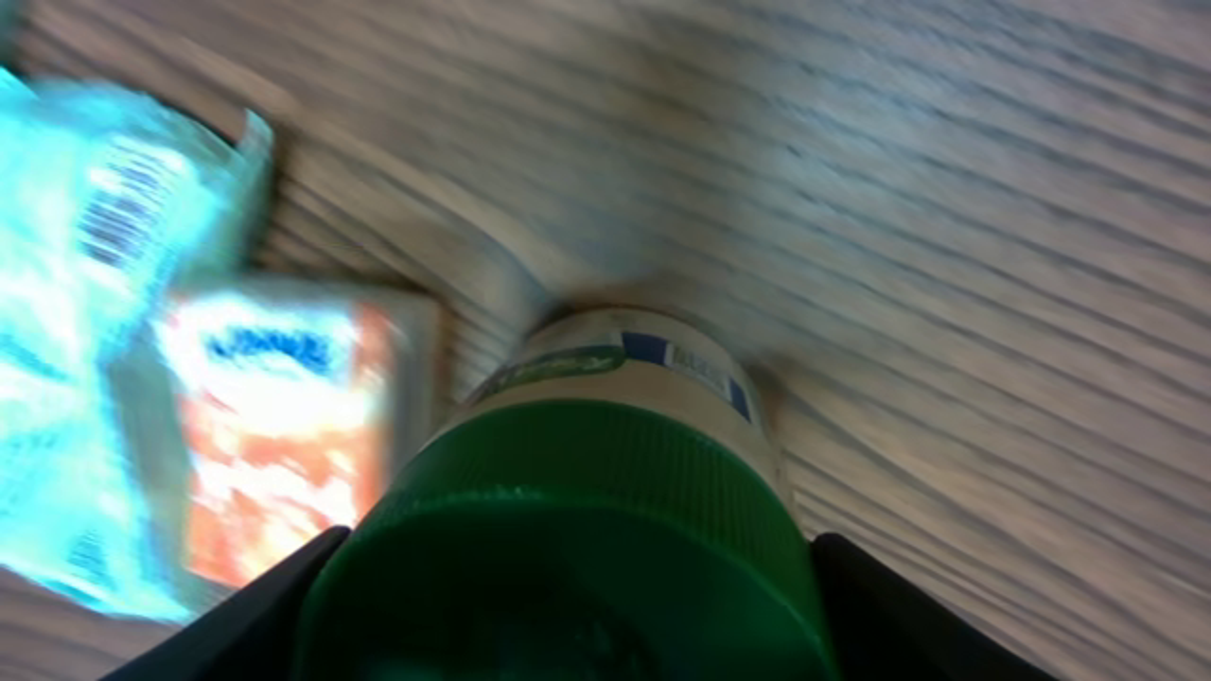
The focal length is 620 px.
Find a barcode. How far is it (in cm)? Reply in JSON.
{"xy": [137, 176], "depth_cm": 12.2}
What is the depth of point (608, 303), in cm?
14.1
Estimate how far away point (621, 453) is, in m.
0.07
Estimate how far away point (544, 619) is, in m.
0.06
